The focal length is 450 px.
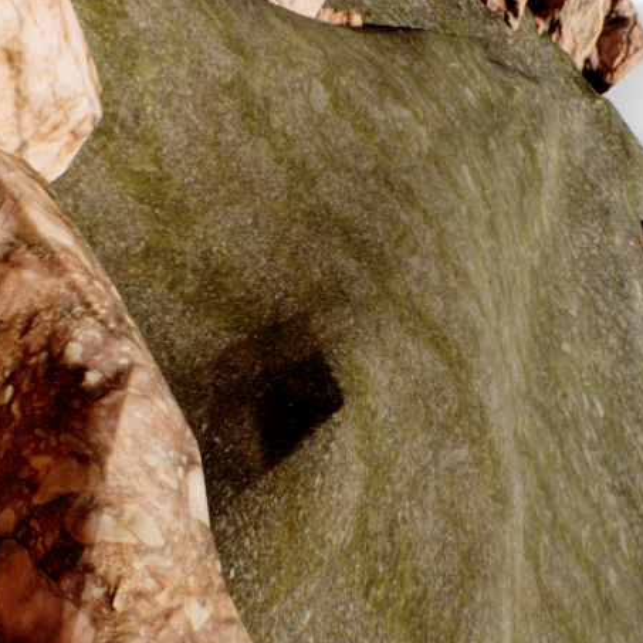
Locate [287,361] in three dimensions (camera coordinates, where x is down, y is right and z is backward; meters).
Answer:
(0.65, -0.56, -7.95)

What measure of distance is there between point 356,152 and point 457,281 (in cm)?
462

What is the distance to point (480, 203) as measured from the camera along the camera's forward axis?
1715 cm

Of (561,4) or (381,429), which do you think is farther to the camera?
(561,4)

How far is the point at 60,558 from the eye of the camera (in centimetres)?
465

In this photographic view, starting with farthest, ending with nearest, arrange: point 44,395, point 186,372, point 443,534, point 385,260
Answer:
point 385,260 > point 443,534 > point 186,372 > point 44,395

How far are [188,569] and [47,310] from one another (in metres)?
3.54

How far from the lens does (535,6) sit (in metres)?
52.2

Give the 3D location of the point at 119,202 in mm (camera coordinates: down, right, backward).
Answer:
(-2150, -3545, -8232)

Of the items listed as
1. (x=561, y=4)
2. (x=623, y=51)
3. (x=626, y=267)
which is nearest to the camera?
(x=626, y=267)

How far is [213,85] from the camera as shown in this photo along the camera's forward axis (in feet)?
33.5

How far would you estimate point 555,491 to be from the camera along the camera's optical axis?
53.1ft

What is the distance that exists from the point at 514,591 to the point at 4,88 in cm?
1332

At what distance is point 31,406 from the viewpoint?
5.56 meters

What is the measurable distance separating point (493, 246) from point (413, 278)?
24.8 feet

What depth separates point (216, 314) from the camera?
822 centimetres

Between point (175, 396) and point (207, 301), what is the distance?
1902 mm

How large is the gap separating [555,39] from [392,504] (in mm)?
66849

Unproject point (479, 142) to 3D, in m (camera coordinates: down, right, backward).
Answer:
(-8.10, 7.14, -19.49)

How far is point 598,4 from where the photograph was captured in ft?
177

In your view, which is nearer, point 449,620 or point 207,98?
point 449,620

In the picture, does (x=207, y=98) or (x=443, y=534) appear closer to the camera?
(x=443, y=534)

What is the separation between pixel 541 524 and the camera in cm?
1445
